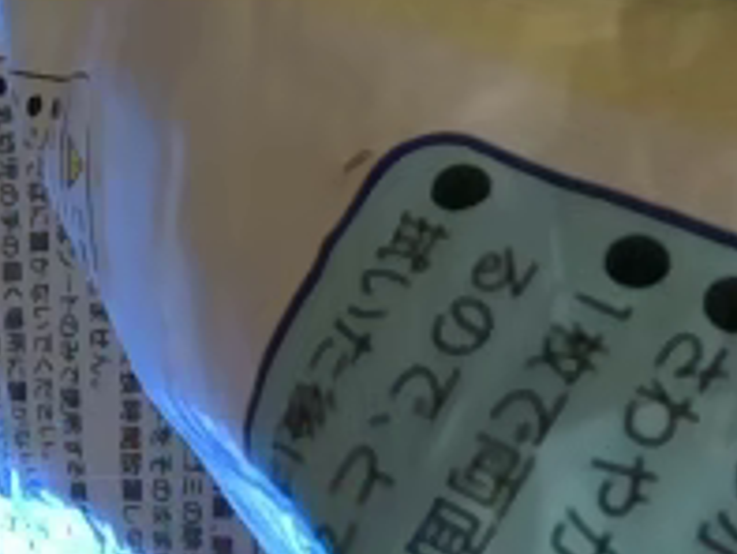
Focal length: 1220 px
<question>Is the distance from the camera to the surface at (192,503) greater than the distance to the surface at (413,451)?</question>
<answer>Yes</answer>
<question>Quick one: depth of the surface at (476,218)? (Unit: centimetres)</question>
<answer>7.0 centimetres</answer>
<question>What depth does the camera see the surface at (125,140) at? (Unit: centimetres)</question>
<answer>8.6 centimetres</answer>
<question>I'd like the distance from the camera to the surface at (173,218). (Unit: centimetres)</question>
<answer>8.1 centimetres</answer>
